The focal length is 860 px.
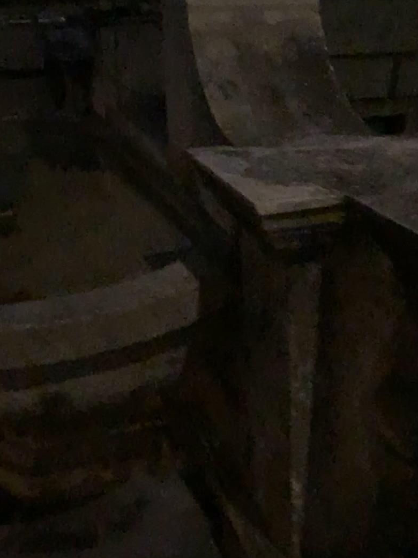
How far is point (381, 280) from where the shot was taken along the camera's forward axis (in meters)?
1.72

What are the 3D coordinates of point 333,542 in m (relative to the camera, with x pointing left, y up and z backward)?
(-0.28, -0.58, -1.93)

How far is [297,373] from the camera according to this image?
179 cm

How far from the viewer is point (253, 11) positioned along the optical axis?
7.69ft

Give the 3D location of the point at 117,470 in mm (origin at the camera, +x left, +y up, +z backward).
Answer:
(271, -564, -2628)

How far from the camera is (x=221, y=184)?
70.1 inches

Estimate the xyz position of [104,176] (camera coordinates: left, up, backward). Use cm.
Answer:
(49, 48, -404)

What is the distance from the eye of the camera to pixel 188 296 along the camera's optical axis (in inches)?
74.7

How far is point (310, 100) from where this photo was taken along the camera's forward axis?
2262mm

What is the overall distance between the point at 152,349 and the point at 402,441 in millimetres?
568

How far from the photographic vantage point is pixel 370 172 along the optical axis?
5.50ft

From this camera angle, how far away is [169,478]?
261 cm

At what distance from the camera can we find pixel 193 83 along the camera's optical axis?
2444 mm
